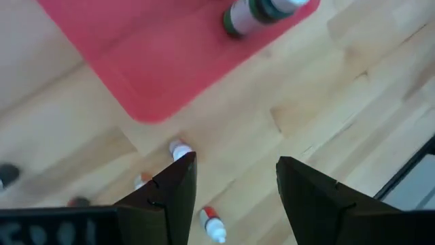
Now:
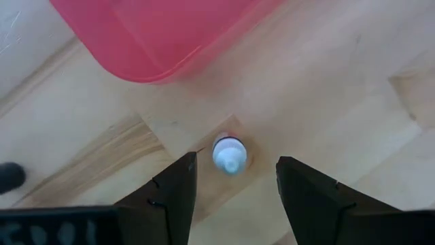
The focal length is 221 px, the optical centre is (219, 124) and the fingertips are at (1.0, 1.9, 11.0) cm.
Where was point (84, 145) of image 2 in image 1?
[73, 149]
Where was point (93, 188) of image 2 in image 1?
[79, 180]
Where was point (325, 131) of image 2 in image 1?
[234, 138]
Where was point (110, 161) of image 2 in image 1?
[94, 160]
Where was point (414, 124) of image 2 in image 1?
[281, 135]
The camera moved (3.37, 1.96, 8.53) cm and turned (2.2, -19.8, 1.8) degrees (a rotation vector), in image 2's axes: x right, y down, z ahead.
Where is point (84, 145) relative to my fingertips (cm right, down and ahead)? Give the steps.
Same point in image 1: (73, 149)
Lens distortion: small
With the camera's turn undone = (73, 149) rotated by (-2.2, 19.8, -1.8) degrees = (166, 156)
Parallax in x = 166 - 84 = 82 px
Pixels from centre = 166 - 219 = -53 px
Depth = (focal length · move right - pixels from centre · move ahead) / parallax = (221 · 3.37 - (-53) · 8.53) / 82 = (744.77 - (-452.09)) / 82 = 1196.86 / 82 = 14.6 cm
Right of the camera = (x - centre x) · depth / focal length = (84 - 219) · 14.6 / 221 = -8.9 cm
Down from the camera = (y - centre y) · depth / focal length = (145 - 124) · 14.6 / 221 = 1.4 cm
From the fingertips = (right, down, depth) - fingertips = (-8.9, 1.4, 14.6) - (1.0, 1.9, 11.0) = (-9.9, -0.5, 3.6) cm
Would closing now pinch that exact spot? no
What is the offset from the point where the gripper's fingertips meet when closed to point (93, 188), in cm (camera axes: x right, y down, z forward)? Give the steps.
Same point in image 1: (79, 180)
Lens distortion: small
With the camera's turn undone = (79, 180) rotated by (-2.2, 19.8, -1.8) degrees = (171, 184)
Parallax in x = 171 - 93 = 78 px
Pixels from centre = 171 - 219 = -48 px
Depth = (focal length · move right - pixels from centre · move ahead) / parallax = (221 · 3.37 - (-48) · 8.53) / 78 = (744.77 - (-409.44)) / 78 = 1154.21 / 78 = 14.8 cm
Right of the camera = (x - centre x) · depth / focal length = (93 - 219) · 14.8 / 221 = -8.4 cm
Down from the camera = (y - centre y) · depth / focal length = (188 - 124) · 14.8 / 221 = 4.3 cm
From the fingertips = (right, down, depth) - fingertips = (-8.4, 4.3, 14.8) - (1.0, 1.9, 11.0) = (-9.4, 2.4, 3.8) cm
Would closing now pinch that exact spot? no
